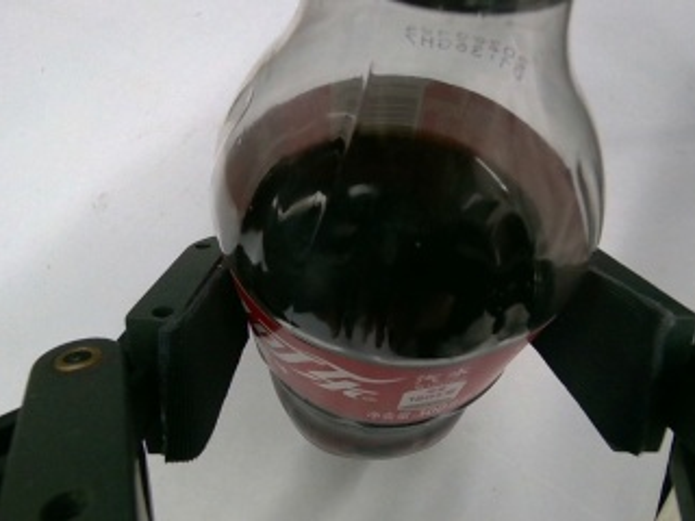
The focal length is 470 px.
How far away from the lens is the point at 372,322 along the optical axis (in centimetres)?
7.0

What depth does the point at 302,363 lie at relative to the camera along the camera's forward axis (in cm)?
8.0

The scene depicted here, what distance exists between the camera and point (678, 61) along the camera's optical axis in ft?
0.951

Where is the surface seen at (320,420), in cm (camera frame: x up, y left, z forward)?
(-3.5, 0.6, 10.4)

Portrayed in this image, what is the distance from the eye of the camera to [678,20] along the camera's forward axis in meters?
0.310

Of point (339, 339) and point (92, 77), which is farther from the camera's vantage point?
point (92, 77)

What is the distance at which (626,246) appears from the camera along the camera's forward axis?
22.2cm

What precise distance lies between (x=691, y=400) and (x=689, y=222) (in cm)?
19.7

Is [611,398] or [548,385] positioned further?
[548,385]

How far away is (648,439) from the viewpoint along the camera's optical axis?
78 mm

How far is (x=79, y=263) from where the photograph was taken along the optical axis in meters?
0.221

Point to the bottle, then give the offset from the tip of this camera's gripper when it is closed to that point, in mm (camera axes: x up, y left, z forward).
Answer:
(405,218), offset (8, 3, -44)

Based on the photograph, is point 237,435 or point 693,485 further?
point 237,435

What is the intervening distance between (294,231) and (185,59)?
10.81 inches

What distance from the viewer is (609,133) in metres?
0.259

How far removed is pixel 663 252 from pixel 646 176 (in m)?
0.048

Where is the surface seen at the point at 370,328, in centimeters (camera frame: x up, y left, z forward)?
(-1.0, -0.3, 7.0)

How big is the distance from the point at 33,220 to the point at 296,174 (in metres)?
0.219
